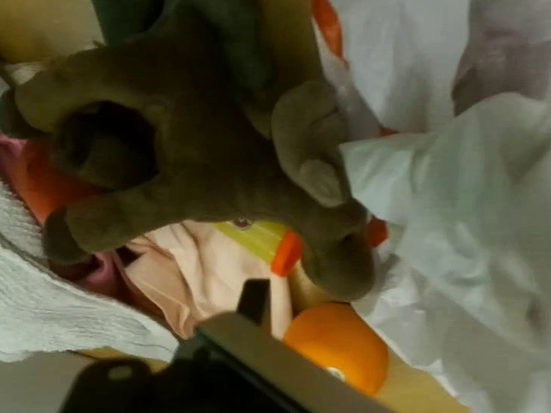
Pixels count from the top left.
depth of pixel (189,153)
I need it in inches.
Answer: 11.1 in.
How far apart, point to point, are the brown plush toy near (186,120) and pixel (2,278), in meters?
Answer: 0.181 m.
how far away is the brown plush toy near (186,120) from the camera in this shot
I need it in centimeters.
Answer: 28.3 cm.
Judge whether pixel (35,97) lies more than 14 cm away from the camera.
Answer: Yes.
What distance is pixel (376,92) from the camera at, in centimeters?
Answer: 26.6 cm.
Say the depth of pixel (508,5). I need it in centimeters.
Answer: 25.5 cm.
